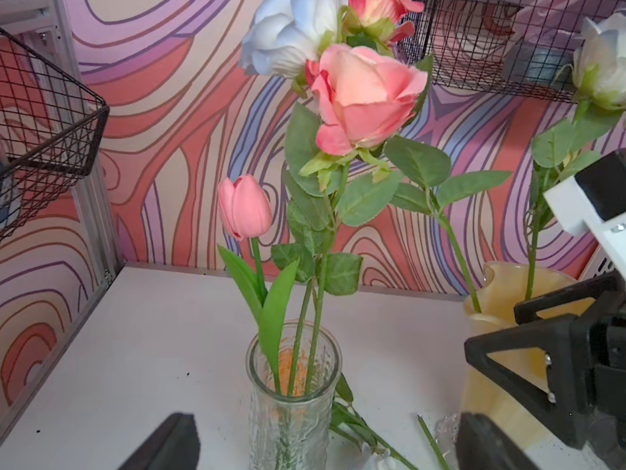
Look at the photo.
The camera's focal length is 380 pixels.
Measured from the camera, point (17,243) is 49 centimeters away.
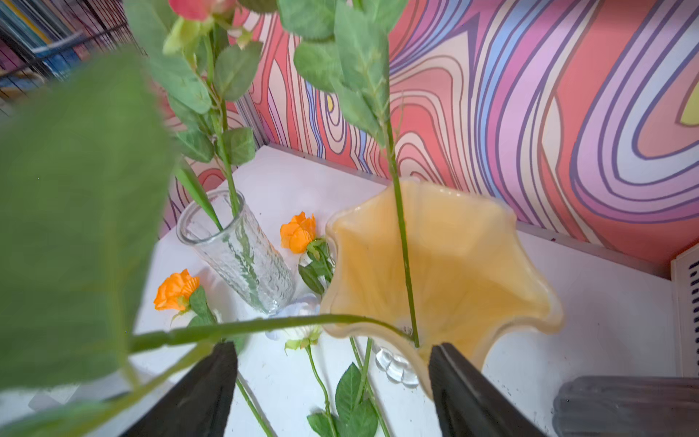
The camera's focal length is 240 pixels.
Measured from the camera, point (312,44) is 15 centimeters away.
